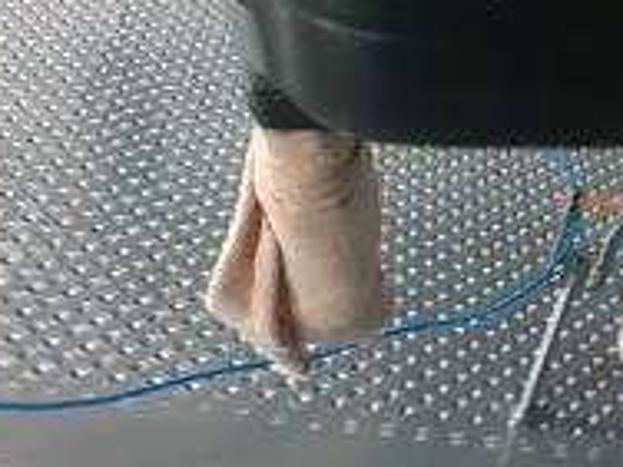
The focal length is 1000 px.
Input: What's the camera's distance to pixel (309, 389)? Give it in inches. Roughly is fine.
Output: 23 inches
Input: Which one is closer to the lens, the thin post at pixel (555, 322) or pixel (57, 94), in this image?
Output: the thin post at pixel (555, 322)
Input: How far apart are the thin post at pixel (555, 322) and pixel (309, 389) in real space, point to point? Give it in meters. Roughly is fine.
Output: 0.15 meters
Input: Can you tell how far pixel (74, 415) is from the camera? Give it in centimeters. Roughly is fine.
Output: 55 centimeters
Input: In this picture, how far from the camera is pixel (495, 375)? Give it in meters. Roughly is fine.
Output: 0.60 meters
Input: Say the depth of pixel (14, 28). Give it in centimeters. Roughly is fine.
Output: 84 centimeters
